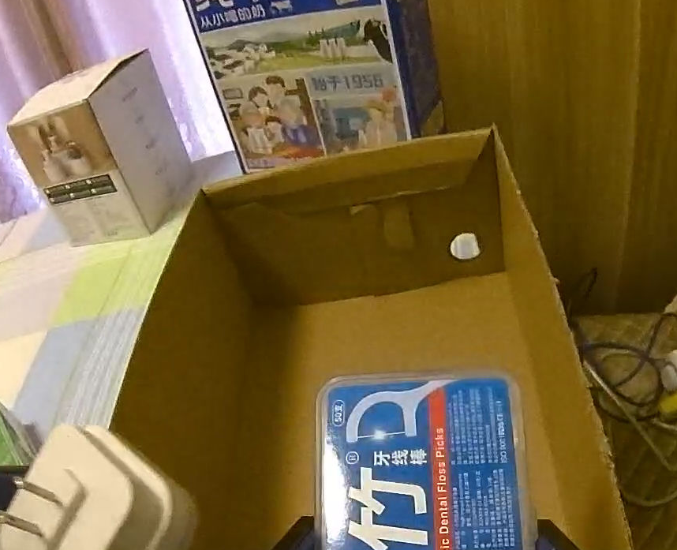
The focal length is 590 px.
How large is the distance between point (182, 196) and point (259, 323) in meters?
0.29

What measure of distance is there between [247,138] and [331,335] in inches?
11.91

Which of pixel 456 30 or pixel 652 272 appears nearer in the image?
pixel 456 30

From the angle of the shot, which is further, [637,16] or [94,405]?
[637,16]

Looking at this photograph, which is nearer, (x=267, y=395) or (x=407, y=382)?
(x=407, y=382)

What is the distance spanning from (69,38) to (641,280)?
1.47 m

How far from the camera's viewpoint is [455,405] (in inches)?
5.04

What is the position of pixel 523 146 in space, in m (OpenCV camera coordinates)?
(0.240, -0.179, 0.754)

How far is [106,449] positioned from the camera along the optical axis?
0.18 m

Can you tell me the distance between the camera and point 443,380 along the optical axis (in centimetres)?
13.2

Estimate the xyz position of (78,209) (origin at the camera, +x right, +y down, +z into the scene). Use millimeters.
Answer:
(-303, -86, 642)

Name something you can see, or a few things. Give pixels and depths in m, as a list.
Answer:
- white carton (104, 161): 0.588 m
- floss pick case (428, 532): 0.114 m
- adapter (104, 500): 0.160 m
- tabletop (33, 319): 0.599 m

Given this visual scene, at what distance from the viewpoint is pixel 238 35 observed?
0.56 m

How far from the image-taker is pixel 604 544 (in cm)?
18.7

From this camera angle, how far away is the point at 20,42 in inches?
53.42

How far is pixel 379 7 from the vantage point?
490mm

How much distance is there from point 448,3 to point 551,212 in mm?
349

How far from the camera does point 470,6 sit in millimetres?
635
